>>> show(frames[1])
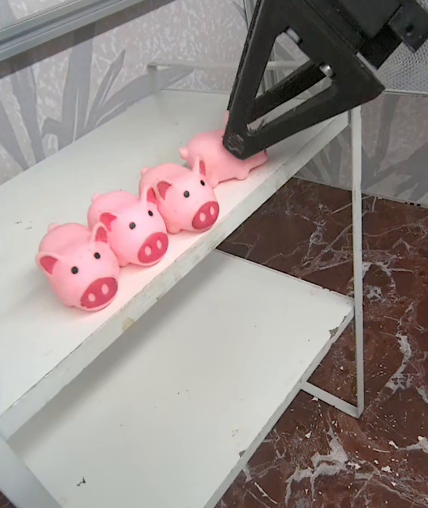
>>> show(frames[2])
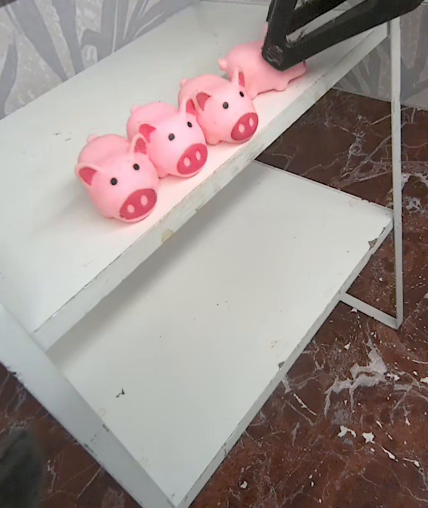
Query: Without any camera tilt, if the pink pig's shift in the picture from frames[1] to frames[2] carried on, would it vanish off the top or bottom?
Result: top
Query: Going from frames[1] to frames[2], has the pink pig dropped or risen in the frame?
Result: risen
